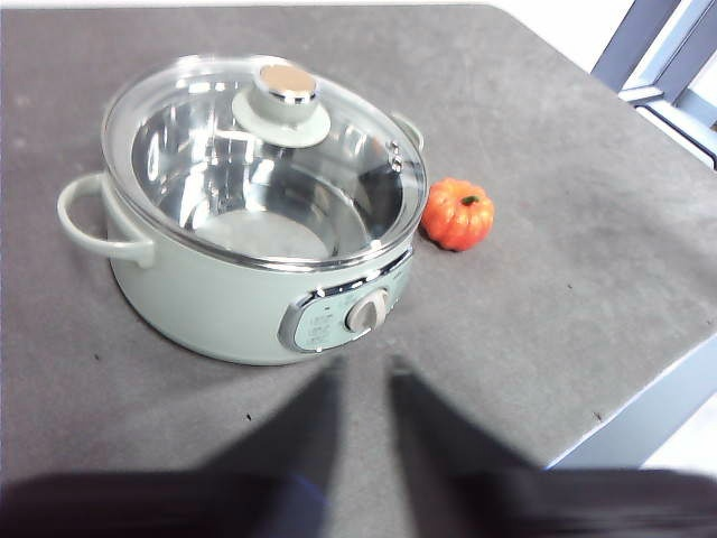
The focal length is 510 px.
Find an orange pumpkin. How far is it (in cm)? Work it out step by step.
Location: (456, 219)
Edge pixels: (448, 249), (468, 182)
Size in the image = √((468 - 448)² + (249 - 182)²) = 70 px
Physical size ≈ 8.1 cm
Depth = focal length · physical size / size in the image = 510 · 8.1 / 70 = 59.0 cm
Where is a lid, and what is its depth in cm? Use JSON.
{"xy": [254, 159], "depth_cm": 48.2}
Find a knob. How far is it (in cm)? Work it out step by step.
Location: (366, 314)
Edge pixels: (347, 327), (387, 300)
Size in the image = √((387 - 347)² + (327 - 300)²) = 48 px
Physical size ≈ 3.6 cm
Depth = focal length · physical size / size in the image = 510 · 3.6 / 48 = 38.2 cm
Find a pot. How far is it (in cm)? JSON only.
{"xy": [262, 193], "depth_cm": 51.1}
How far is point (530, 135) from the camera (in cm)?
78.9
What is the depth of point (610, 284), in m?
0.606
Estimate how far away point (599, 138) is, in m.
0.843
